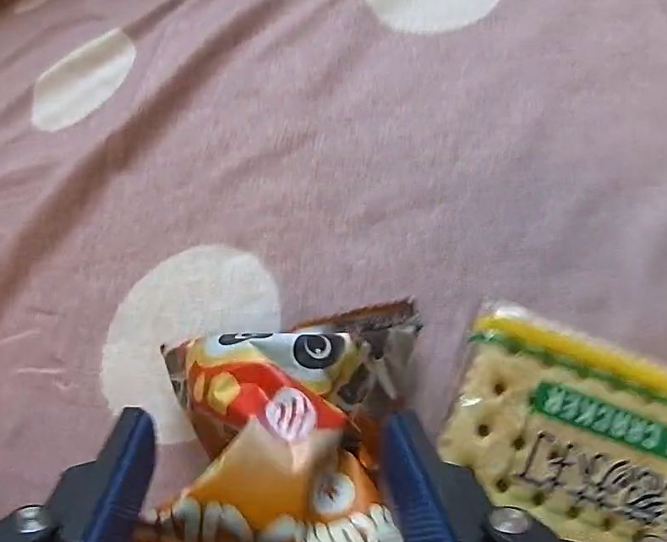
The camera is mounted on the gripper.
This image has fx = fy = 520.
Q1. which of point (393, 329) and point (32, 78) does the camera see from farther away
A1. Point (32, 78)

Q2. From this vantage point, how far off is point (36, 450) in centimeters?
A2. About 16.2 cm

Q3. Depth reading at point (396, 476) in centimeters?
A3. About 9.6 cm

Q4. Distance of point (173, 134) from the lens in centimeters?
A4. About 21.5 cm

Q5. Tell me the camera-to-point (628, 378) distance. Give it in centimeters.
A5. About 11.7 cm

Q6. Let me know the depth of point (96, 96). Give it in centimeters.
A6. About 24.0 cm

